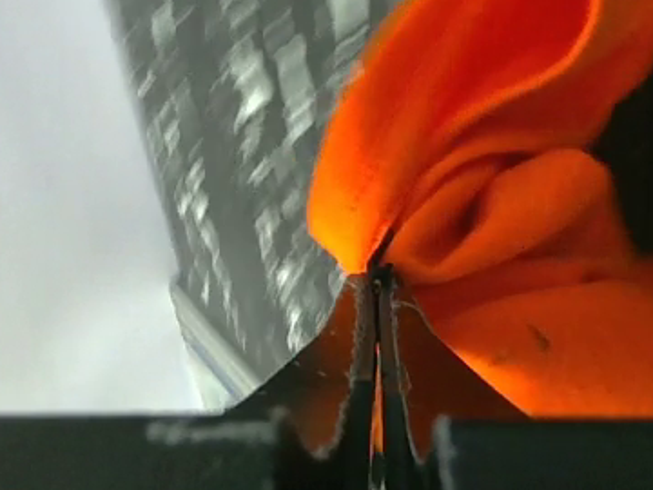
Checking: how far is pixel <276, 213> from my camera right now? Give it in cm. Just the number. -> 45.9
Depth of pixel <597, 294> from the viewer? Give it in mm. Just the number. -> 161
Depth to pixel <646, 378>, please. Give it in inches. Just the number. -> 6.0
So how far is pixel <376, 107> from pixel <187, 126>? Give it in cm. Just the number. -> 41.2
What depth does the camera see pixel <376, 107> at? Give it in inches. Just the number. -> 5.7
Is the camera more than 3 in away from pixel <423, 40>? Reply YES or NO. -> YES
